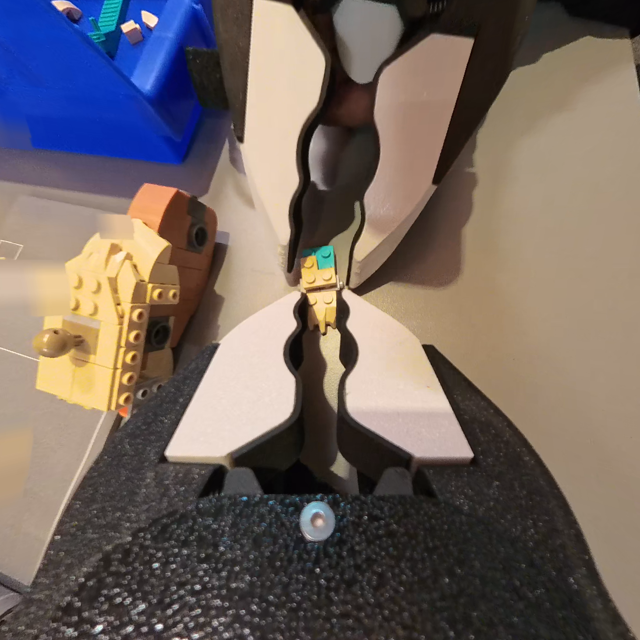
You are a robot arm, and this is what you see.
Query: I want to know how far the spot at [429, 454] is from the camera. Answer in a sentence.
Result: Seen from the camera, the spot at [429, 454] lies at a depth of 6.3 centimeters.
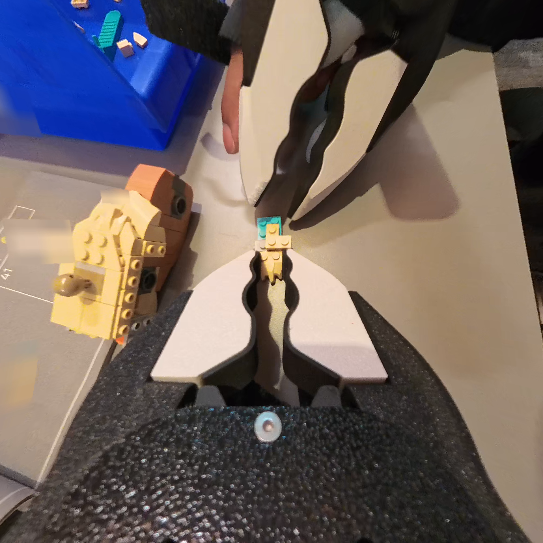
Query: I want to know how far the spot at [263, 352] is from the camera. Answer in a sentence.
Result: Seen from the camera, the spot at [263, 352] lies at a depth of 13.9 centimeters.
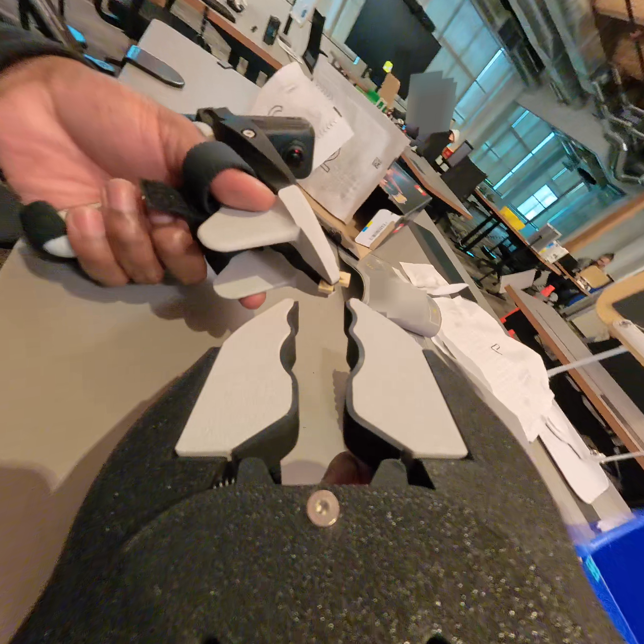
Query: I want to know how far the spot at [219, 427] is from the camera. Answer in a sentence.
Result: Seen from the camera, the spot at [219, 427] lies at a depth of 6.8 centimeters.
